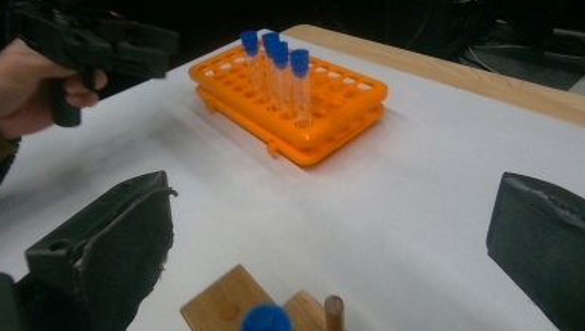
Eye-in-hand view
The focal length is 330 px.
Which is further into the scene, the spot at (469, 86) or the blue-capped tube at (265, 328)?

the spot at (469, 86)

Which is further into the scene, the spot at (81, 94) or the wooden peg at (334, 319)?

the spot at (81, 94)

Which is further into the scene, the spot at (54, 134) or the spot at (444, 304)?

the spot at (54, 134)

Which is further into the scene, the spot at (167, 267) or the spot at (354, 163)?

the spot at (354, 163)

